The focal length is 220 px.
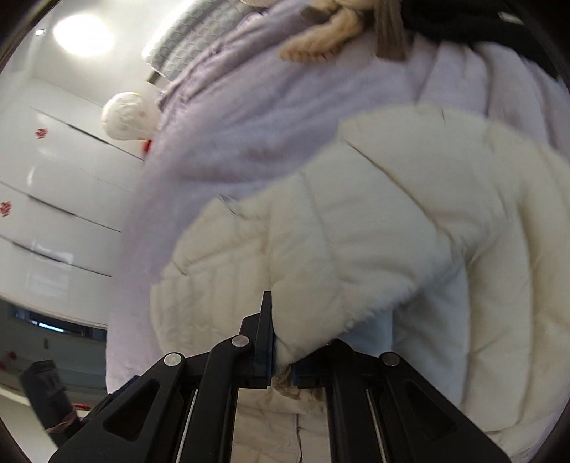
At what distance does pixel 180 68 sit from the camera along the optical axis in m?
1.014

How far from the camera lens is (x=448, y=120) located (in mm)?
106

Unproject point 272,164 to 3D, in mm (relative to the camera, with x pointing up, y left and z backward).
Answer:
(101, 10, -270)

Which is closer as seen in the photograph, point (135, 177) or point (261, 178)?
point (261, 178)

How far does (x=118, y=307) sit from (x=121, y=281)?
3.83 inches

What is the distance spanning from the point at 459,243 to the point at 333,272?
0.065 metres

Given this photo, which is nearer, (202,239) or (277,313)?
(277,313)

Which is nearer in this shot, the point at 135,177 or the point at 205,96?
the point at 205,96

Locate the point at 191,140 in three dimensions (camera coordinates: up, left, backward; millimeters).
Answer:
(303, 265, -563)

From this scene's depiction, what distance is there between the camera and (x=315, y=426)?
0.372 ft

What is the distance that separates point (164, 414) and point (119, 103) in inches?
84.31

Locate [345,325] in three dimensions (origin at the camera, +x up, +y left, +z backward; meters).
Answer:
(-0.029, -0.023, -0.071)

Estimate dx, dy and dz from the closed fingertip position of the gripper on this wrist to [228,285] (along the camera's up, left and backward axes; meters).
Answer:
(-0.004, 0.050, -0.072)

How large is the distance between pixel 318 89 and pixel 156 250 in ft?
1.485

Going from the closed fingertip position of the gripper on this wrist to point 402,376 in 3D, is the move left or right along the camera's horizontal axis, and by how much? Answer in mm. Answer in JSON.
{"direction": "right", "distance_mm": 38}

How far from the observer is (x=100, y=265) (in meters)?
1.283

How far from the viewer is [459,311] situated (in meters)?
0.076

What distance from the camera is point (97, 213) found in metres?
1.314

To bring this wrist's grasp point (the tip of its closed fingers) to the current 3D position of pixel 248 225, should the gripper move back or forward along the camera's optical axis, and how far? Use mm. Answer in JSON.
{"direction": "forward", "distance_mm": 93}

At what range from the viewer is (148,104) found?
4.580 feet

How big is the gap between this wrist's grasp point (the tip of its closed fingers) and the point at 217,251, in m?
0.132

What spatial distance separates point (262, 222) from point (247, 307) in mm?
83

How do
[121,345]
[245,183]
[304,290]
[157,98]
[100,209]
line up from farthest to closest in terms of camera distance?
[100,209] > [157,98] > [121,345] > [245,183] > [304,290]

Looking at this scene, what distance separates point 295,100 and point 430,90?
0.214 meters

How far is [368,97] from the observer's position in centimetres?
20.2

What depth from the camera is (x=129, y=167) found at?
5.301 feet

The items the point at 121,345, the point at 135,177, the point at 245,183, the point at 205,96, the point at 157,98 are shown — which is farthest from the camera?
the point at 135,177
